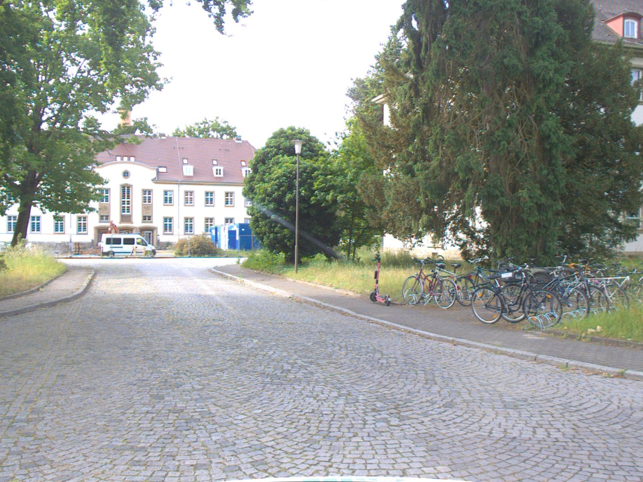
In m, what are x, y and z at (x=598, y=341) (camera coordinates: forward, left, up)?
(10.29, -4.39, -1.51)

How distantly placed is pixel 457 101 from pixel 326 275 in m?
7.53

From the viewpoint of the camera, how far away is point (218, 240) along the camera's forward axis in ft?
253

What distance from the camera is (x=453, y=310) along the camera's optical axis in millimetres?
14832

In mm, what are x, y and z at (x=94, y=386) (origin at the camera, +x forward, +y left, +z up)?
(7024, 2458, -1501)

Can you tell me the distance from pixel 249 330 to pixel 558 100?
16610 mm

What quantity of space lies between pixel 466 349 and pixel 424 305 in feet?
19.9

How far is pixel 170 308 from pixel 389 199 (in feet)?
34.1

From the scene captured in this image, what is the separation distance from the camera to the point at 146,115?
141 ft

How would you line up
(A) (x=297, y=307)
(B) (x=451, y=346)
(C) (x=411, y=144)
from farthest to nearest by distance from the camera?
(C) (x=411, y=144), (A) (x=297, y=307), (B) (x=451, y=346)

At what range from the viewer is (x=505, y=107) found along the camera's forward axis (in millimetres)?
22492

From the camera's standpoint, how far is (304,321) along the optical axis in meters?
12.6

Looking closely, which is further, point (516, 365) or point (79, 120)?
point (79, 120)

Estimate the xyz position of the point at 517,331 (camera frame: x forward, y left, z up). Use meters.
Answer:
(11.49, -3.45, -1.52)

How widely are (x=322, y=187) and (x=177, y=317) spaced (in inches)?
686

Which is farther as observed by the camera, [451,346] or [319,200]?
[319,200]

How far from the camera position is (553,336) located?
35.2 ft

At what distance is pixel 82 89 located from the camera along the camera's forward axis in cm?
3713

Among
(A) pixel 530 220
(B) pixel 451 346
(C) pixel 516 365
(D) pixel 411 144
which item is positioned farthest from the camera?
(D) pixel 411 144

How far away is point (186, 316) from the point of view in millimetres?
13472

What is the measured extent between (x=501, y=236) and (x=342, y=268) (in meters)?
6.66

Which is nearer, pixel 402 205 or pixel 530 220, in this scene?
pixel 530 220

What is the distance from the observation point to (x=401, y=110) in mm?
23709
